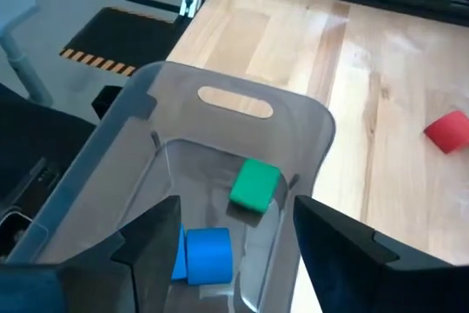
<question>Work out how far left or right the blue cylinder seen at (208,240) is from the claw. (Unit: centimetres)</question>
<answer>left: 1.3</answer>
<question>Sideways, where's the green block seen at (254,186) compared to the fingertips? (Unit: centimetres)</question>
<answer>right: 2.2</answer>
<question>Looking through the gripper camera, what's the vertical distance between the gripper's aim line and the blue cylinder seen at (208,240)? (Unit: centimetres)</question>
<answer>down: 6.2</answer>
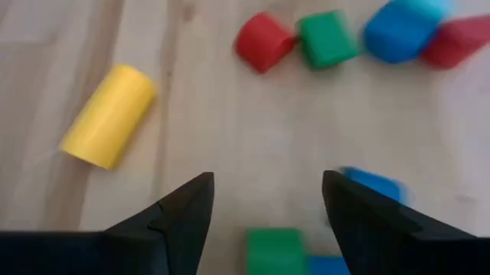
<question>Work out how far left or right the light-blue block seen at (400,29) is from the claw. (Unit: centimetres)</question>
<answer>right: 9.3</answer>
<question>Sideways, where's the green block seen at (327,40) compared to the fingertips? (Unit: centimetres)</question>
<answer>right: 4.3</answer>
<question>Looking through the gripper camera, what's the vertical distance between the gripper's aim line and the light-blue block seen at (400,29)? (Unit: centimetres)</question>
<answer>up: 6.7</answer>
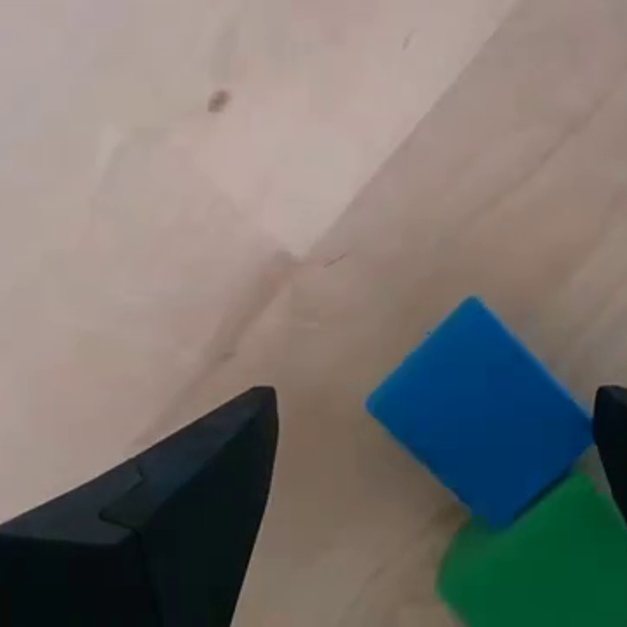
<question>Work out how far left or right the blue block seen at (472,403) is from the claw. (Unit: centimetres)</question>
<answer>right: 0.8</answer>
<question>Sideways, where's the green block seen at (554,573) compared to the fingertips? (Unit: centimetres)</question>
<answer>right: 2.4</answer>
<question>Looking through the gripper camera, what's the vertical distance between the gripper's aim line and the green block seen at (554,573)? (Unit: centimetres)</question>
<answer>down: 2.9</answer>
